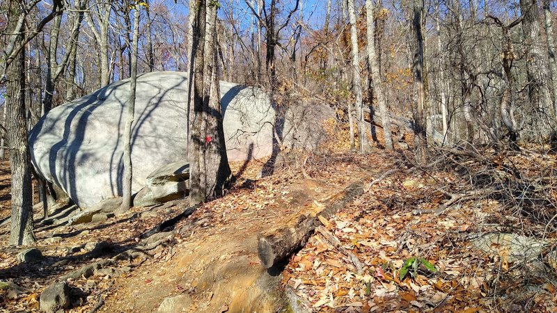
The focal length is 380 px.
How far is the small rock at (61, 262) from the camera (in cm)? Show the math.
Opposite edges: (51, 266), (70, 260)
Real size ≈ 38.3 cm
Apparent size = √((70 − 51)² + (266 − 260)²) = 20 px
Distance = focal length × real size / apparent size = 380 × 38.3 / 20 = 727.7 cm
